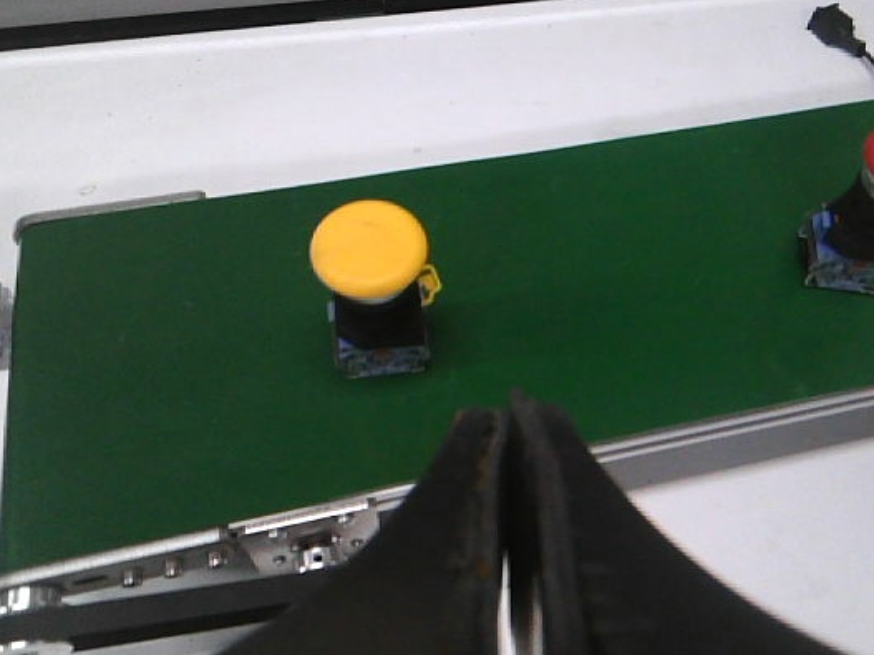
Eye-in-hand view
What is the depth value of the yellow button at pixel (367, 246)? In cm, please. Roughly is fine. 27 centimetres
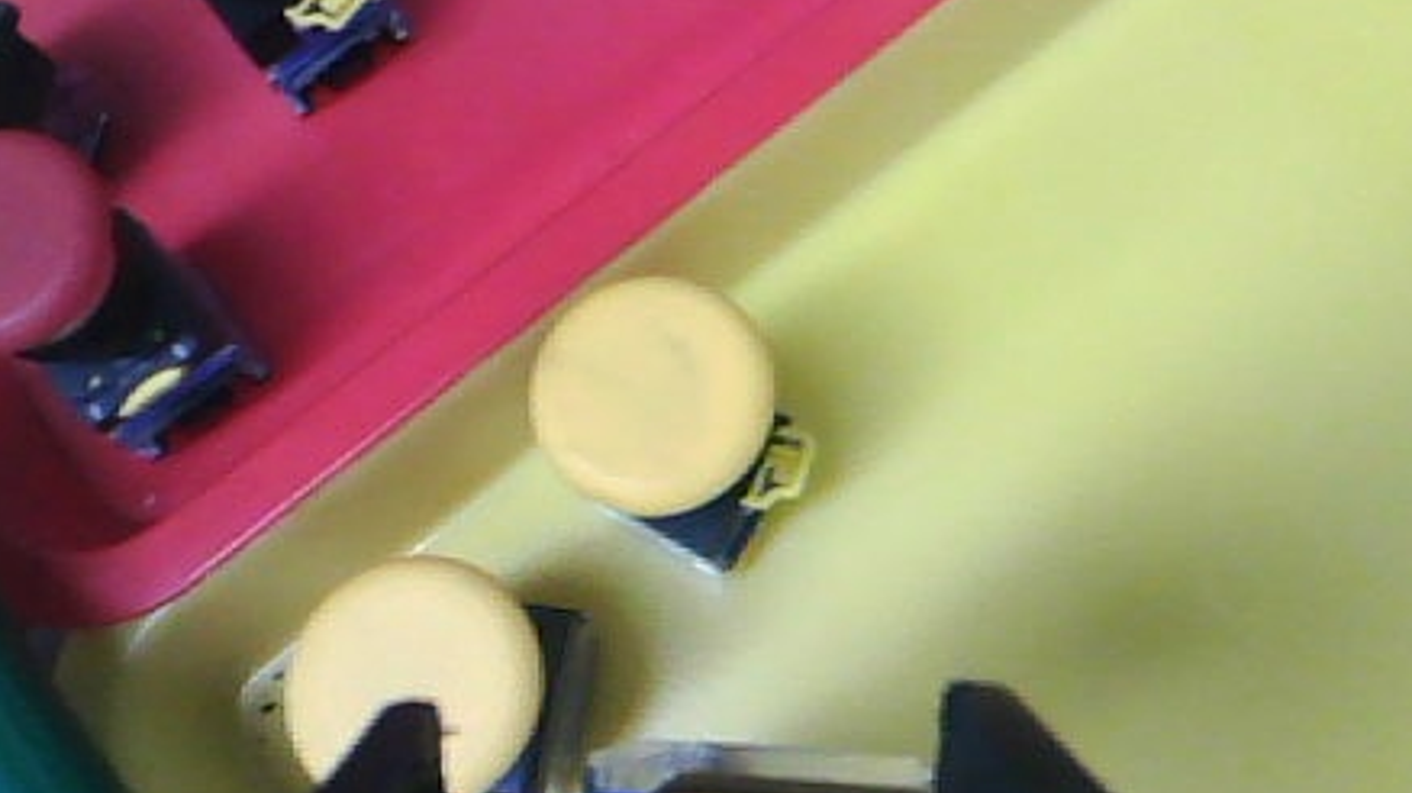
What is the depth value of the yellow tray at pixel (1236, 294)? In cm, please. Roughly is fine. 32 centimetres
